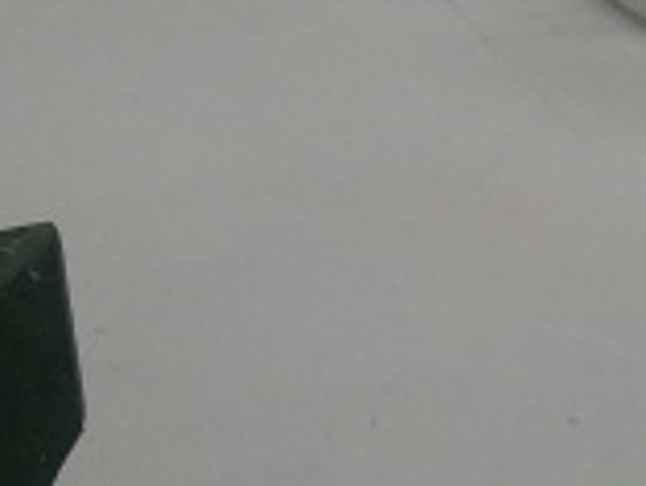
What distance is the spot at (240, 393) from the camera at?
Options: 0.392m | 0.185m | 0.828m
0.185m
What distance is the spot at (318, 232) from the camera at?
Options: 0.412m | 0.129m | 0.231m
0.231m
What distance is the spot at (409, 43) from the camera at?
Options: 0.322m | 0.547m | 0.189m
0.322m
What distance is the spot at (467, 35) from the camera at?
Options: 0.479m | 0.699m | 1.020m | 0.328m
0.328m
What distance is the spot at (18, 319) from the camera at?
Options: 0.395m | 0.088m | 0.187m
0.088m
